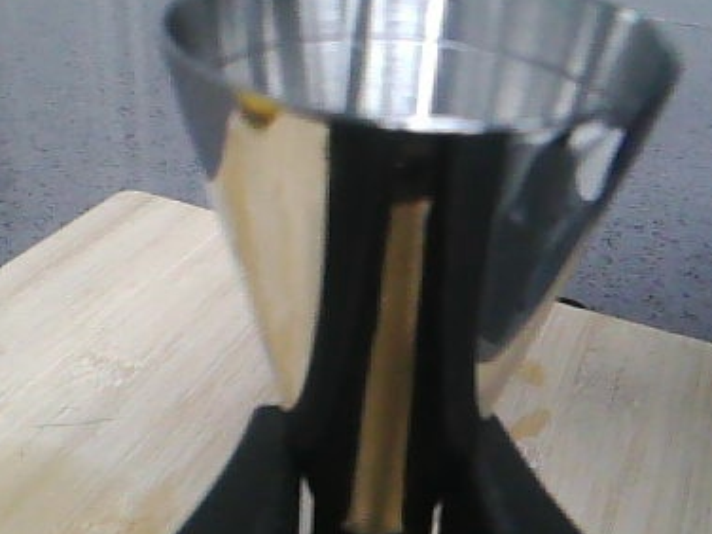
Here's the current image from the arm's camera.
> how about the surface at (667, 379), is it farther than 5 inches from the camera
Yes
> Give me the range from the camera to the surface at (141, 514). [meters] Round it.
0.24
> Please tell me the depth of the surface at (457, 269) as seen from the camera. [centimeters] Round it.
8
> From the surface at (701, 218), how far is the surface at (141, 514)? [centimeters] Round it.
30
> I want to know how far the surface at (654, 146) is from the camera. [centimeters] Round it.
51
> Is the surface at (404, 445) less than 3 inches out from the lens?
No
